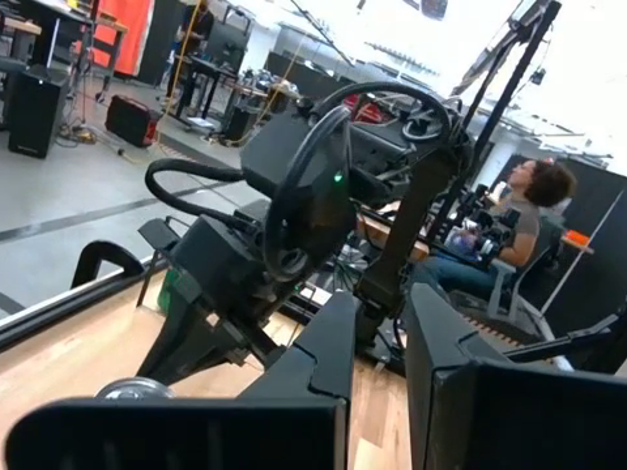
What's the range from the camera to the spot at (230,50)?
Close to 503.1 cm.
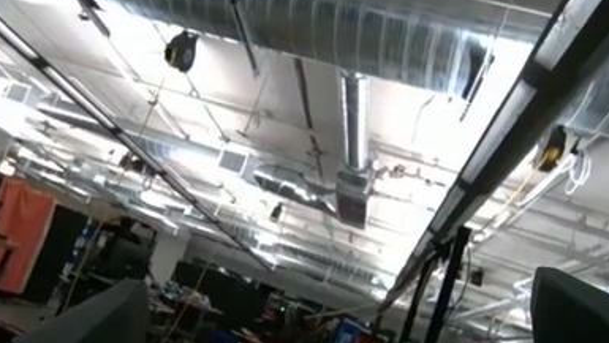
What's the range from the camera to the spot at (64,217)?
Close to 564.9 cm.
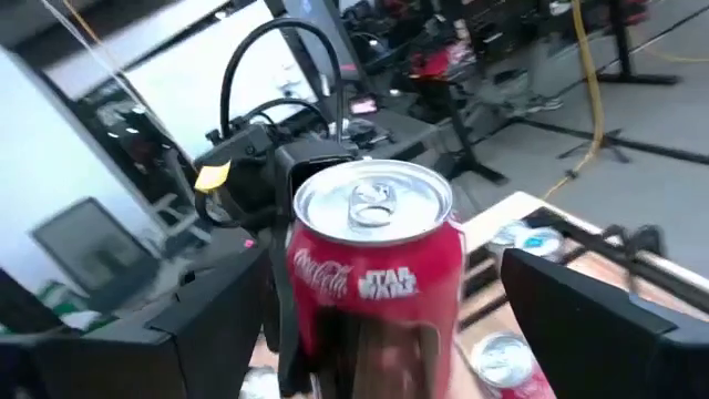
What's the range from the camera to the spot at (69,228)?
Close to 260.7 cm.
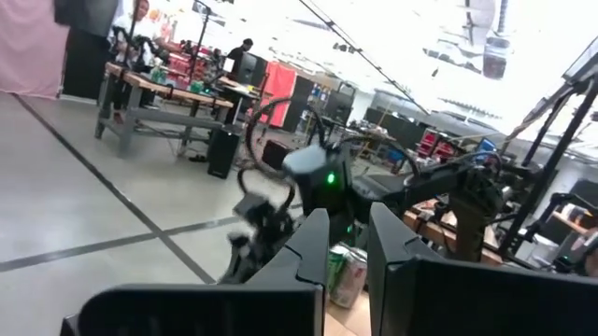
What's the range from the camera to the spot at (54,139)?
Close to 301.3 cm.
